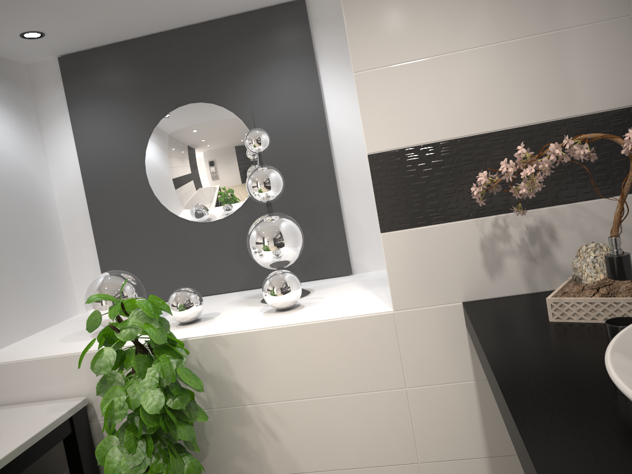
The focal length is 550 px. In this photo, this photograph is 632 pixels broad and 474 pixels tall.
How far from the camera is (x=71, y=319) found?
2.93m

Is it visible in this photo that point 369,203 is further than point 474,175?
Yes

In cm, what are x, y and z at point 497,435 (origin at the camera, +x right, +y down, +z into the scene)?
(63, 76, 191)

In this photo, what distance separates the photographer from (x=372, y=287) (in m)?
2.38

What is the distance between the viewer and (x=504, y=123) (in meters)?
1.81

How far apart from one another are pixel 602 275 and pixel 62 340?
7.03 ft

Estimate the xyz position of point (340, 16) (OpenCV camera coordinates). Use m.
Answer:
(0.12, -1.00, 2.69)

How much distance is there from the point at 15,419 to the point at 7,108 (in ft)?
5.14

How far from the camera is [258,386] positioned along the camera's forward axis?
80.0 inches

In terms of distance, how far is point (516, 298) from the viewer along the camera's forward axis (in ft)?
5.95

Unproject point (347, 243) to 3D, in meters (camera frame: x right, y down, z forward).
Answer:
(0.16, 0.12, 2.79)

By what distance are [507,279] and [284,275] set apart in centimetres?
85

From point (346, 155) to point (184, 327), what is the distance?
3.76 ft

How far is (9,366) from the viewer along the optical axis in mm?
2193

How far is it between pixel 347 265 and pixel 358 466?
3.35 ft

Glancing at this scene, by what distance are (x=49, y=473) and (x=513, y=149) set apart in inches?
85.6

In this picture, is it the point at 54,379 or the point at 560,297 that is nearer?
the point at 560,297

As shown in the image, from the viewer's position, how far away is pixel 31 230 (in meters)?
2.79

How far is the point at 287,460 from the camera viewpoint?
204cm

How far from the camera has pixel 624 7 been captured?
1.72m

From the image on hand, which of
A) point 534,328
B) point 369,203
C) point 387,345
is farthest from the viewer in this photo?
point 369,203

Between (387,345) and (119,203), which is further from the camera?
(119,203)

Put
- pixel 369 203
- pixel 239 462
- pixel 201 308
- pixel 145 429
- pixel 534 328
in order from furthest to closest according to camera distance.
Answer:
pixel 369 203 > pixel 201 308 > pixel 239 462 > pixel 145 429 > pixel 534 328
